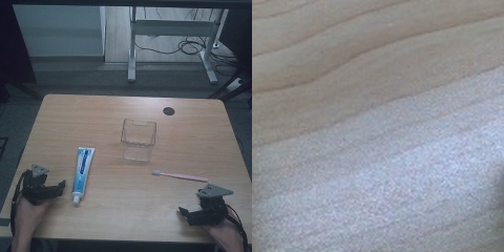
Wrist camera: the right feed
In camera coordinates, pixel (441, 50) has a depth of 12.5 cm.
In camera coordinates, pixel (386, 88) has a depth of 11.8 cm.
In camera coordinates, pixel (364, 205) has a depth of 10.3 cm.
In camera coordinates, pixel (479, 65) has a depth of 12.4 cm.
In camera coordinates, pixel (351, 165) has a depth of 10.7 cm.
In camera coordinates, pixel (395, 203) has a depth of 10.3 cm.
